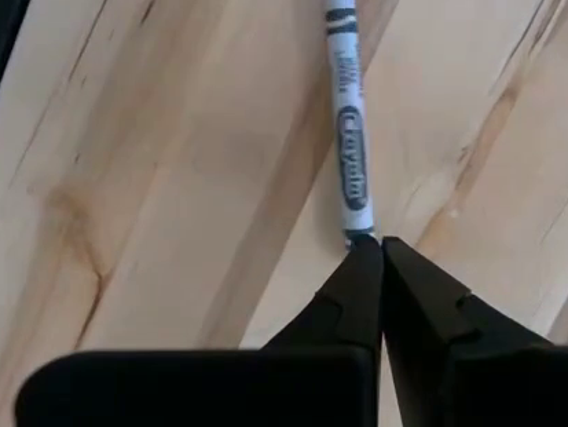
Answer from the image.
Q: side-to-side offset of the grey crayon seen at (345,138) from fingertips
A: 0.4in to the left.
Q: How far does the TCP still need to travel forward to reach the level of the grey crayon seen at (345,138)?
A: 0.9in.
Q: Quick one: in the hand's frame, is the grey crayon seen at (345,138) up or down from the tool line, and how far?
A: 0.9in up.
